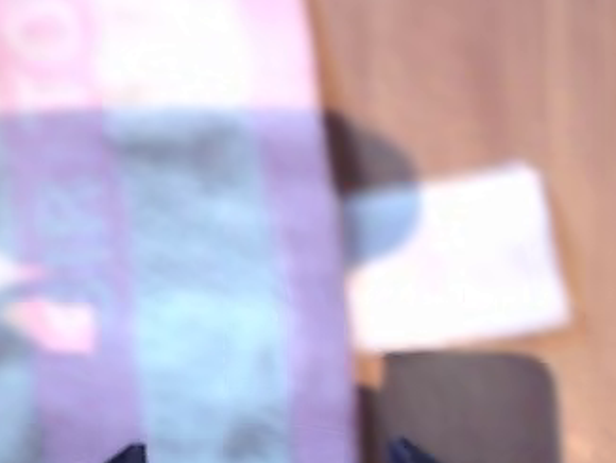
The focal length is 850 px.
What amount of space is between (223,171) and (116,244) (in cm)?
2.7

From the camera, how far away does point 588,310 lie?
0.162m

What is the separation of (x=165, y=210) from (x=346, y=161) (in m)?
0.038

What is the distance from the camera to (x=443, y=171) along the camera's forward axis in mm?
168

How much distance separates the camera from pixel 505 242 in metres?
0.165

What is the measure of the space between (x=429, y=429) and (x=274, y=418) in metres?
0.030

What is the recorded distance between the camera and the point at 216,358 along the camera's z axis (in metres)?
0.168

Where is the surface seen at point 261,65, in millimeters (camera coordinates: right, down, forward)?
(-9, -33, 173)

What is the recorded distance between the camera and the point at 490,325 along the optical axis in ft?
0.537

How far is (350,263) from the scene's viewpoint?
0.168m

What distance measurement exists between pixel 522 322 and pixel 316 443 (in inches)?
1.78

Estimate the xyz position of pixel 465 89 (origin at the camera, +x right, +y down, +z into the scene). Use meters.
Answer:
(0.030, -0.027, 0.169)

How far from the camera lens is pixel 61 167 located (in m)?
0.176

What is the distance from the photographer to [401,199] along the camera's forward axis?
168 millimetres

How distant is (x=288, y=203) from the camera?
0.170 metres

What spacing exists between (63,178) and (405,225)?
0.232 feet

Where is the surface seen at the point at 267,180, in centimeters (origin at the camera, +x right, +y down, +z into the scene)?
(-0.8, -1.0, 17.1)

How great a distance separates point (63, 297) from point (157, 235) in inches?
0.94
